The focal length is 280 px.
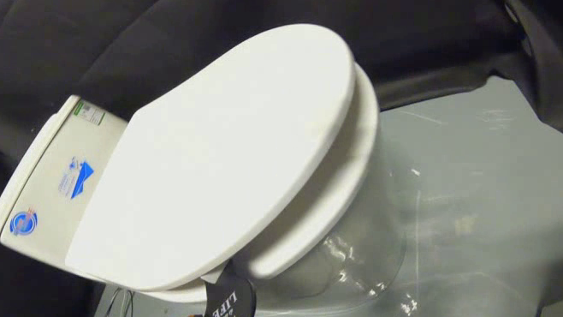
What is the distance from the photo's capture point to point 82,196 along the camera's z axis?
42.4 cm

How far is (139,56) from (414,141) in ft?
2.206

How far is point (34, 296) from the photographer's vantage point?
0.707 metres

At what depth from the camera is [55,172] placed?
0.399 m

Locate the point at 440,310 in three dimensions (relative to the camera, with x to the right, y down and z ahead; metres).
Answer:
(0.277, 0.250, 0.336)

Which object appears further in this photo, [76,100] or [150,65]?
[150,65]

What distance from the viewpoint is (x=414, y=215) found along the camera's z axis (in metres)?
0.471

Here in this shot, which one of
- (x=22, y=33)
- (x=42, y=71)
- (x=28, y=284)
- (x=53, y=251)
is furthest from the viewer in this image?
(x=28, y=284)

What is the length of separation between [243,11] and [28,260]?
1316 millimetres

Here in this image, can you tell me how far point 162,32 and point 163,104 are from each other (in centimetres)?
31.1

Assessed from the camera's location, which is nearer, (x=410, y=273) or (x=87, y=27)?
(x=410, y=273)

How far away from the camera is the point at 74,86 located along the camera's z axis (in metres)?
0.667

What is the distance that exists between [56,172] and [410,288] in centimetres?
67.9

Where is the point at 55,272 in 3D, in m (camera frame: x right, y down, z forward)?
(-0.995, 0.553, 0.846)

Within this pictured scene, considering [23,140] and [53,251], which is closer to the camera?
[53,251]

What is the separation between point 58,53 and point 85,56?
0.101m

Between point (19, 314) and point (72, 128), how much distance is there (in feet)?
3.443

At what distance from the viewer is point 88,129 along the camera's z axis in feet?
1.571

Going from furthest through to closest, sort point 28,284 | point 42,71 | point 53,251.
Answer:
1. point 28,284
2. point 42,71
3. point 53,251

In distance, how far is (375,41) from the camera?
1.802 feet

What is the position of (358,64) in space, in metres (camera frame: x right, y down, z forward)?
(0.187, -0.251, 0.602)

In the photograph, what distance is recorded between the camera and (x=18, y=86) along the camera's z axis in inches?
24.48

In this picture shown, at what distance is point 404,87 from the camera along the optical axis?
624 millimetres
